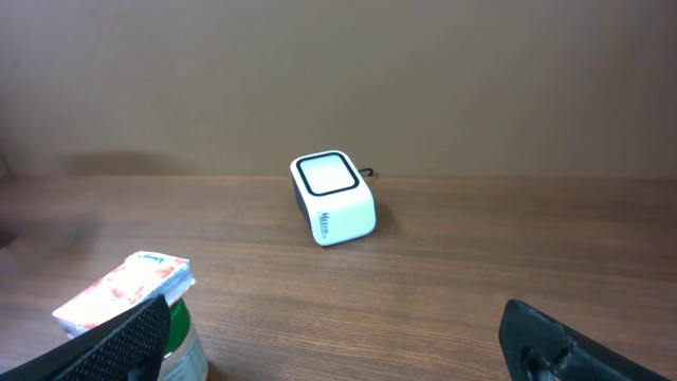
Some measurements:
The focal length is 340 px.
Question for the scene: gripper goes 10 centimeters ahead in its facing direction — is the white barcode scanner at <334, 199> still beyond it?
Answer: Yes.
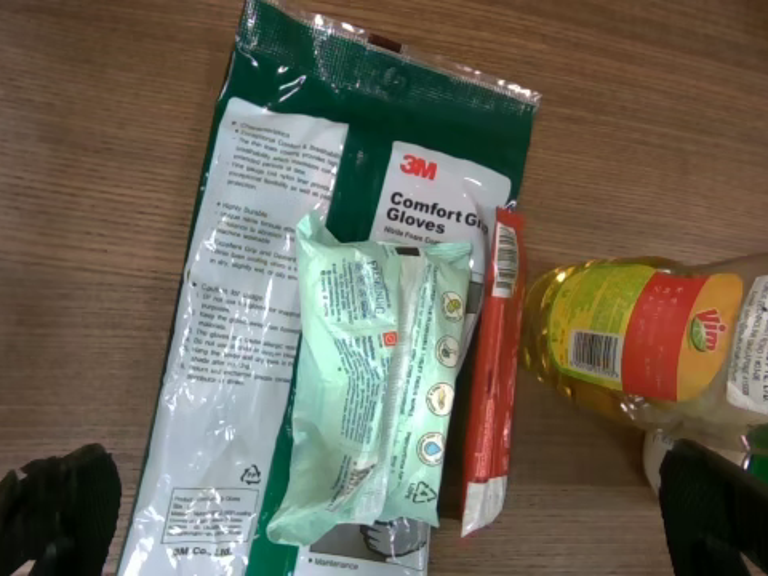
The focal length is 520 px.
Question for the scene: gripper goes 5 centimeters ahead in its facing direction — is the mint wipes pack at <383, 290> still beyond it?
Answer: Yes.
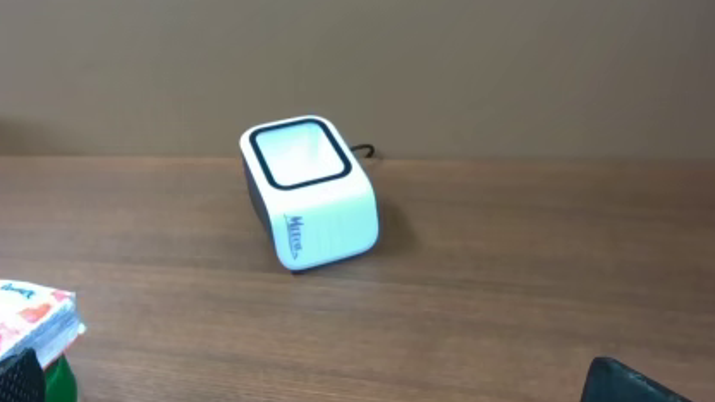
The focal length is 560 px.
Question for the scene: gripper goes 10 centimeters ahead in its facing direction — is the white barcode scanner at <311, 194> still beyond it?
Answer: Yes.
